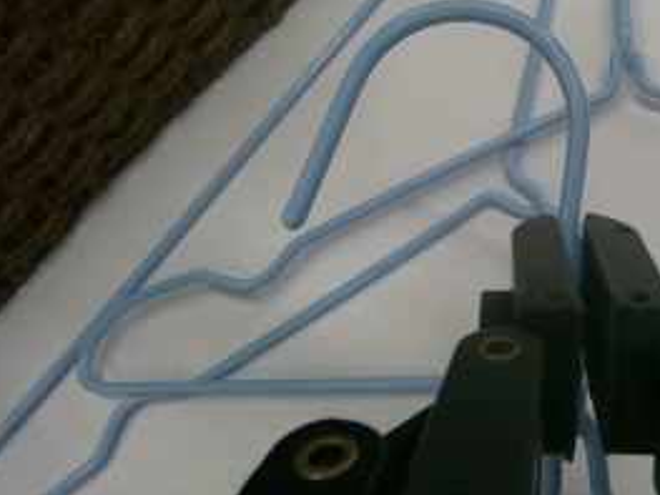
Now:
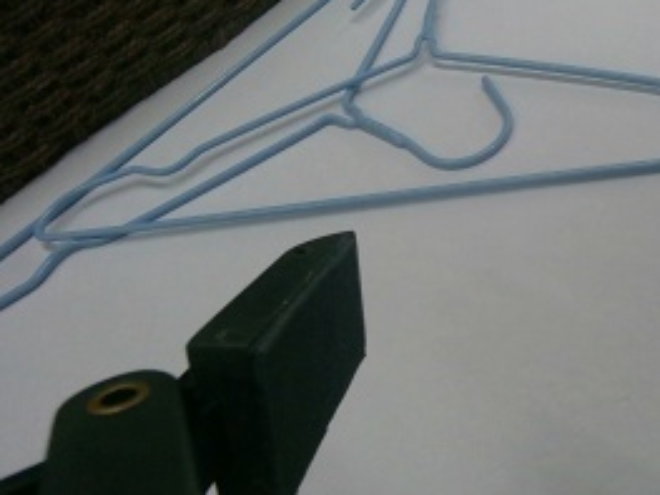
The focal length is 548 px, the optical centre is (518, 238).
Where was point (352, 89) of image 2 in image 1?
[517, 145]
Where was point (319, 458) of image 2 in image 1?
out of view
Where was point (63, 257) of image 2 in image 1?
[130, 415]
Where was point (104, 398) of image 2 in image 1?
on the gripper
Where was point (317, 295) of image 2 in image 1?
on the gripper
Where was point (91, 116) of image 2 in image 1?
[110, 160]
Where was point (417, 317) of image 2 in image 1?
out of view
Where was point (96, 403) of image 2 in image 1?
on the gripper
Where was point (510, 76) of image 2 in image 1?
out of view
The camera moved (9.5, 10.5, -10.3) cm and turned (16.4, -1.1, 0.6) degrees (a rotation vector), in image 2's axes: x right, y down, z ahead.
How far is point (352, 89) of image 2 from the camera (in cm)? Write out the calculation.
Same point in image 1: (517, 145)
Lens distortion: small
With the camera's turn undone = (517, 145) rotated by (-16.4, 1.1, -0.6) degrees = (527, 303)
Parallax in y = 303 - 89 = 214 px
Pixels from centre = 303 - 238 = 65 px
Depth = (focal length * move down - pixels from centre * move ahead) / parallax = (548 * 10.5 - 65 * (-10.3)) / 214 = (5754 - (-669.5)) / 214 = 6423.5 / 214 = 30.0 cm
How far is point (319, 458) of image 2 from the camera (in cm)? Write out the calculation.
Same point in image 1: out of view, so can't triangulate
Depth: about 18.7 cm
